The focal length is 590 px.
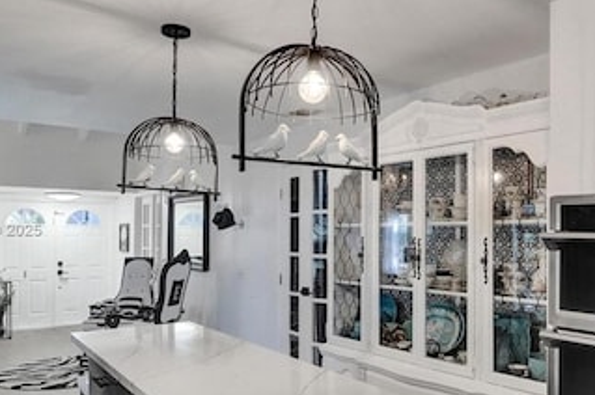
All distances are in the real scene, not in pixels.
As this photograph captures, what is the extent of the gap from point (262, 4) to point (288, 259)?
2.90m

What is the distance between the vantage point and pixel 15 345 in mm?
8042

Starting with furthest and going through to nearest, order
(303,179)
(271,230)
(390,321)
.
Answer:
(271,230) → (303,179) → (390,321)

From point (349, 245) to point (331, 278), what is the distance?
0.31 metres

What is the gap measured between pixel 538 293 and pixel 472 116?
94 centimetres

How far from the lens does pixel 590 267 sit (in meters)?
1.95

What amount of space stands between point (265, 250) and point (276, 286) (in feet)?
1.48

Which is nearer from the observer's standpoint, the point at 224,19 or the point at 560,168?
the point at 560,168

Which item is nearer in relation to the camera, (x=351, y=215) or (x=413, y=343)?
(x=413, y=343)

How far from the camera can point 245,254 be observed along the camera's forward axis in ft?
20.6

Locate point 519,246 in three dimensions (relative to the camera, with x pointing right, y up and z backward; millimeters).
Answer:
(1086, -241, -2746)

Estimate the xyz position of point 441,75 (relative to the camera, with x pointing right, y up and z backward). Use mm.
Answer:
(905, 762, -3641)

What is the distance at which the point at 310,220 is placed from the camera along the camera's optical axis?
4447 mm

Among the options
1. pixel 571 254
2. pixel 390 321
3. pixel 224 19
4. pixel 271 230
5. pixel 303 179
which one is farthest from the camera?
pixel 271 230

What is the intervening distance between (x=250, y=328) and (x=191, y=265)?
1.75 m

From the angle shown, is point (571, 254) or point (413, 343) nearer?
point (571, 254)

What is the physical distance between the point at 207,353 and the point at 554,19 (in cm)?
196

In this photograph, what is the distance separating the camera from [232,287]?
663 cm

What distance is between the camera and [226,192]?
6.85 meters

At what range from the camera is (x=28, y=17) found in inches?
118

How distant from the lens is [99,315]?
822 cm

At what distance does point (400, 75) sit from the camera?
3.68 meters

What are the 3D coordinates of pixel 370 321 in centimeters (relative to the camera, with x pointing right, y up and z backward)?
(45, -76, -356)
